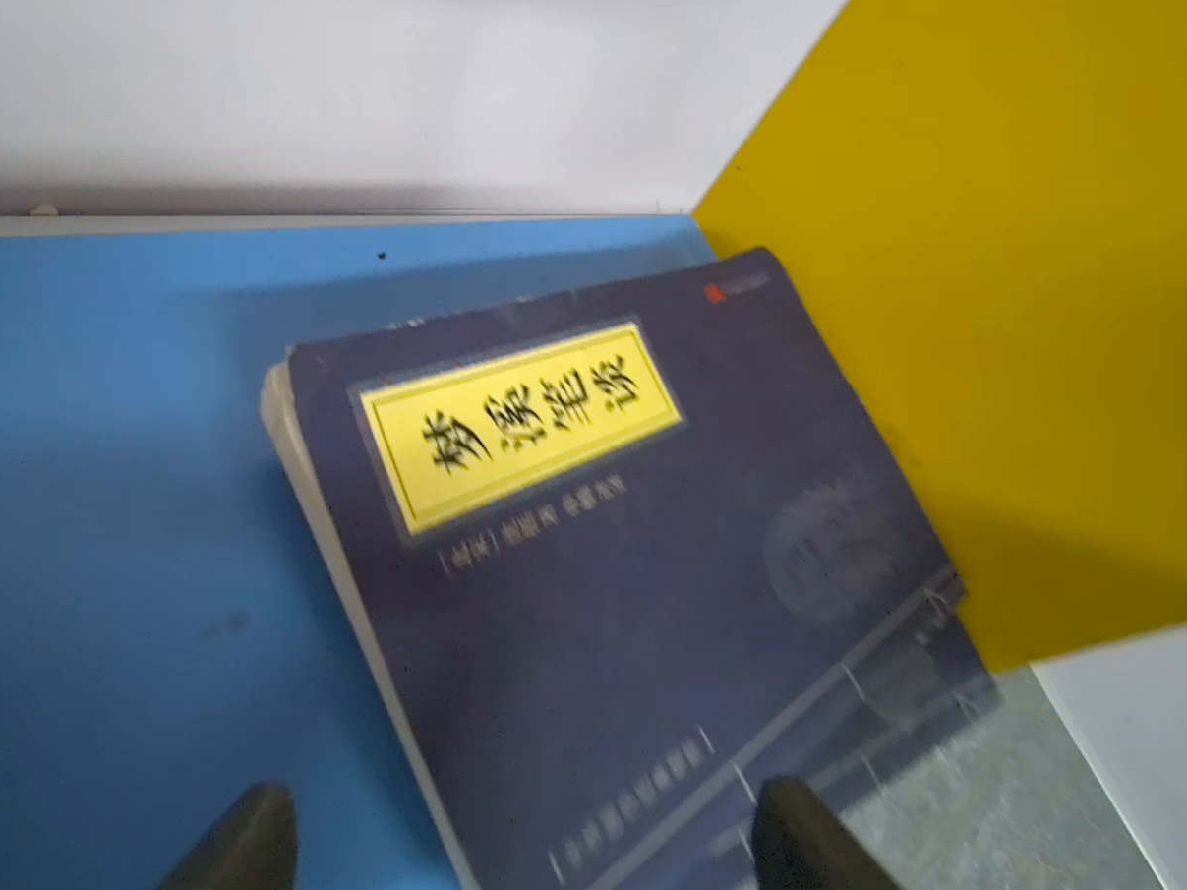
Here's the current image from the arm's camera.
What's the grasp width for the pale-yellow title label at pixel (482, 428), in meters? 0.030 meters.
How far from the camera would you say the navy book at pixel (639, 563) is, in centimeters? 16.4 centimeters.
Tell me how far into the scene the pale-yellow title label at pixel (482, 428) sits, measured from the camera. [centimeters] 15.6 centimeters.
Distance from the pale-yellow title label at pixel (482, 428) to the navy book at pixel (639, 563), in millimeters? 50 millimeters.
